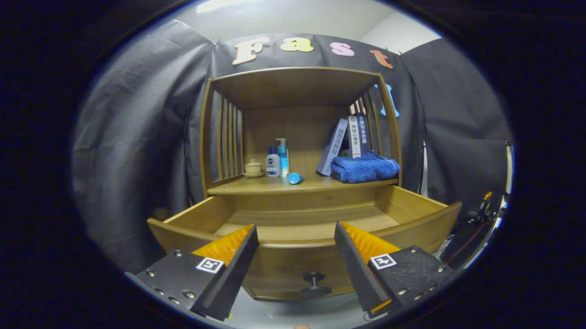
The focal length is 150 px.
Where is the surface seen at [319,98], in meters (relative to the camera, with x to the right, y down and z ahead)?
(0.110, -0.328, 0.590)

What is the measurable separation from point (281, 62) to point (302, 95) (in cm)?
45.6

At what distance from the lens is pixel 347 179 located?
0.365 m

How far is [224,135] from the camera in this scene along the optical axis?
1.624ft

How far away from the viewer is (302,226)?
14.74 inches

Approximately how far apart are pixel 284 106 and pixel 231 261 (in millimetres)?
718

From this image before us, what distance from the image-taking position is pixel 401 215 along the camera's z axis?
296mm

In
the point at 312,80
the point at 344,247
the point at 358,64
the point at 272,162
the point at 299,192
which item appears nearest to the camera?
the point at 344,247

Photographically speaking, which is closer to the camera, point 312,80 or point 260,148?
point 312,80

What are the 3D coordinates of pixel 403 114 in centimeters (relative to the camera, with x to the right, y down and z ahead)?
(74.7, -40.5, 77.1)

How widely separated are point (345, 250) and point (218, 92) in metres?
0.580

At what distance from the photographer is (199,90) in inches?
26.50

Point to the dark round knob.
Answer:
(314, 280)

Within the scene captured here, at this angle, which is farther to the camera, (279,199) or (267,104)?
(267,104)

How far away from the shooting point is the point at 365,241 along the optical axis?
0.097 m

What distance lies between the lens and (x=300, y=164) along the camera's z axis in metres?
0.695

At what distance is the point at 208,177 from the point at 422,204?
53.2cm

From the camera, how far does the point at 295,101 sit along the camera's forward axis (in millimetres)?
621
